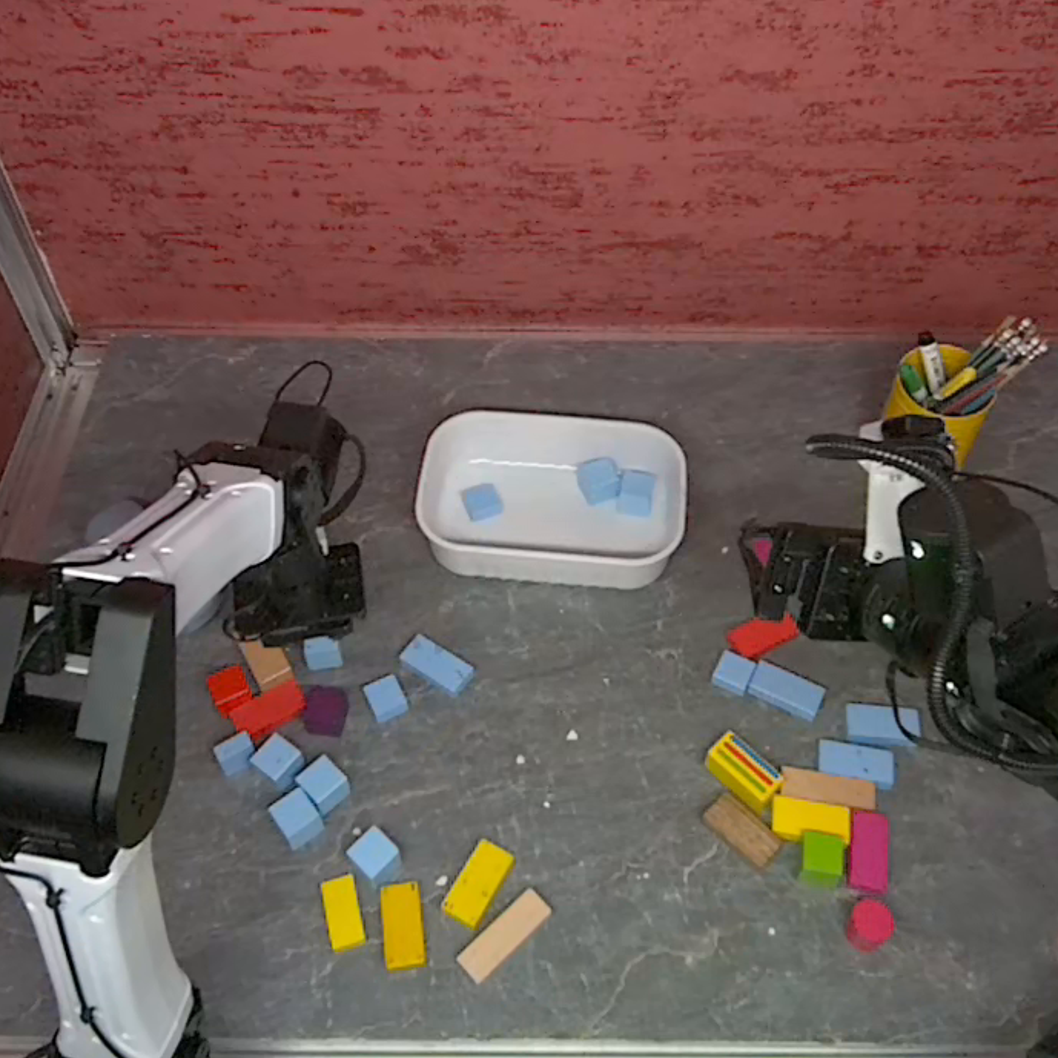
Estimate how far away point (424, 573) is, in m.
1.040
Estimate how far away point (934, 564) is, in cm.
57.9
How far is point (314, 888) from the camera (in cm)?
85.3
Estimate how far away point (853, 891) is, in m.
0.862
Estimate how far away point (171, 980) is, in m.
0.661
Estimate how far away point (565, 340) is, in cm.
124.4
